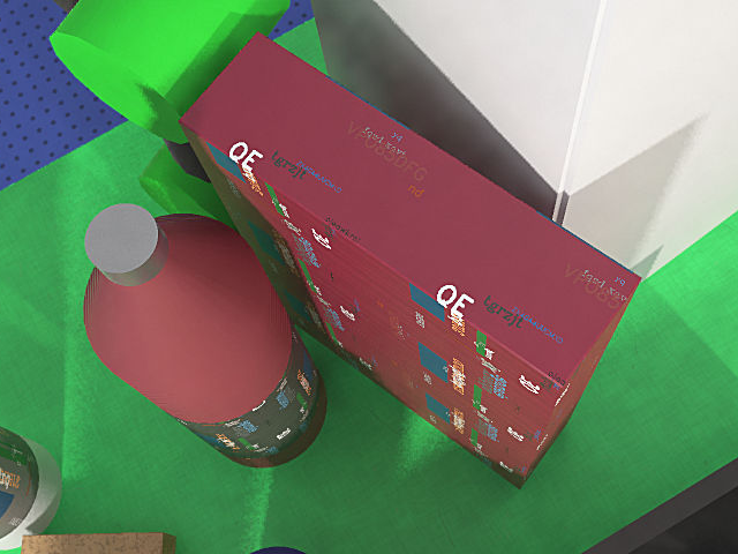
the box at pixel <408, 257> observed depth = 0.406 m
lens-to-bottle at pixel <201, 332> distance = 0.442 m
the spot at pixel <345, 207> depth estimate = 0.415 m
